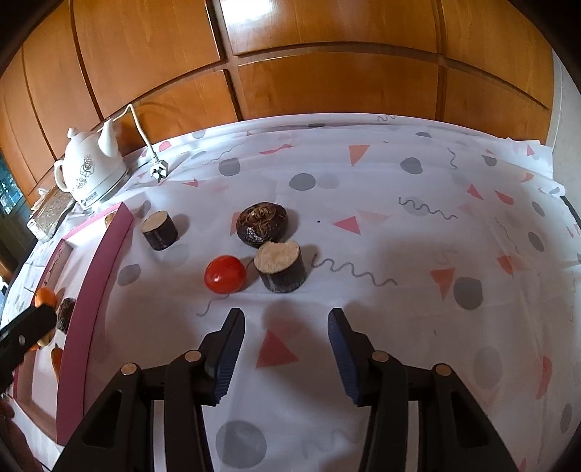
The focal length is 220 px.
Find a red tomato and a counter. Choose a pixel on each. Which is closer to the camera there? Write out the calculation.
Red tomato: pixel (224, 274), depth ≈ 15.5 cm
Counter: pixel (399, 174), depth ≈ 22.8 cm
Compare the depths: 15.5 < 22.8
Closer: red tomato
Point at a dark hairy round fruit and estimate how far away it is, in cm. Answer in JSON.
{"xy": [262, 224], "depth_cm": 17.9}
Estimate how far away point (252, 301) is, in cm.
15.6
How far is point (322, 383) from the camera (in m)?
0.113
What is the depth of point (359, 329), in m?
0.132
